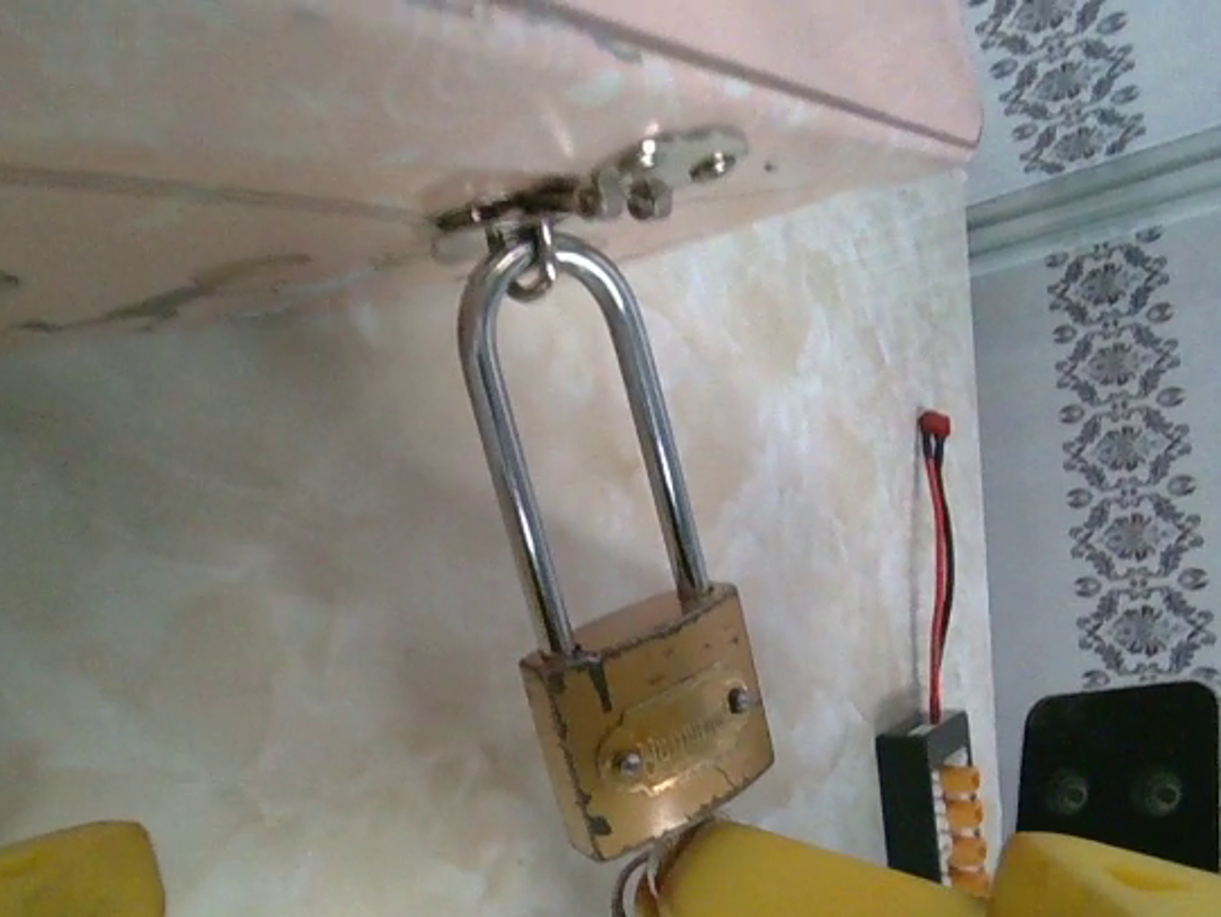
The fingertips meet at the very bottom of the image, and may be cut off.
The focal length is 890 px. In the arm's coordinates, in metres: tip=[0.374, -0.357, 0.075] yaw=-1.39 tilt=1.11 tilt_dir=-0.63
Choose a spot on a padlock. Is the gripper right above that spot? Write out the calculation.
Padlock: at (651, 723)
Where the gripper would land: (241, 837)
Error right in the image ≈ 0.022 m
Error up in the image ≈ 0.016 m
Image right, in the arm's axes = (cos(yaw), sin(yaw)) = (cos(-1.39), sin(-1.39)) = (0.180, -0.984)
Image up, in the arm's axes = (-sin(yaw), cos(yaw)) = (0.984, 0.180)
Move = error right × image right + error up × image up = 0.022 × (0.180, -0.984) + 0.016 × (0.984, 0.180) = (0.020, -0.019) m
New position = tip + move = (0.374, -0.357) + (0.020, -0.019) = (0.394, -0.376) m
Distance to move = √(0.020² + (-0.019)²) = 0.028 m
Lined up (within 0.02 m)? 0.028 ≥ 0.02, so no
